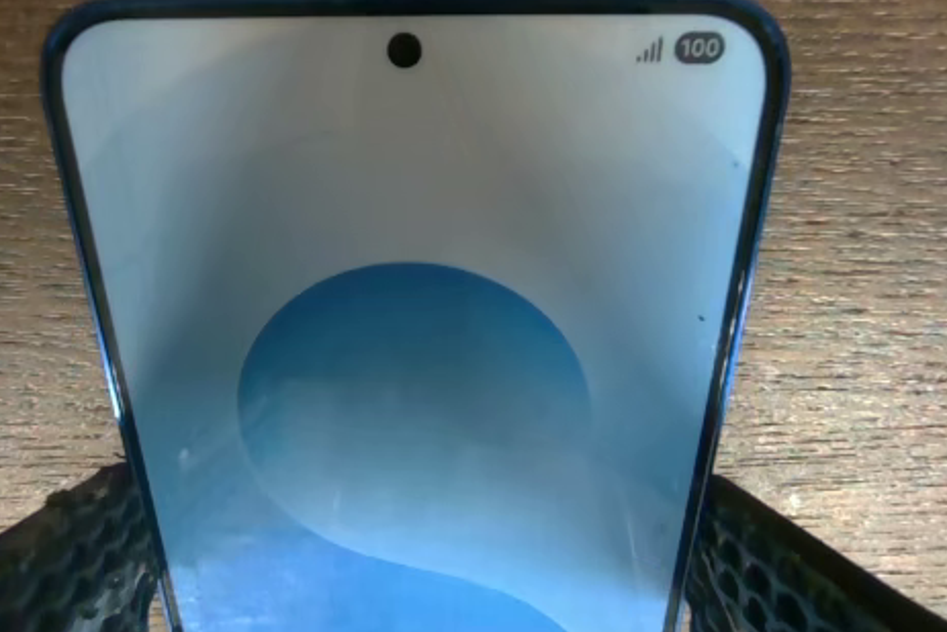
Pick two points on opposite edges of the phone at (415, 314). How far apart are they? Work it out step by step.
Actual size ~ 7.5 cm
Edges: (95, 314), (743, 314)
Size in pixels = 743 - 95 = 648 px
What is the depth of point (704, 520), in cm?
8.8
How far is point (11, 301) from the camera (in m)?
0.09
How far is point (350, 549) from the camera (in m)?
0.09
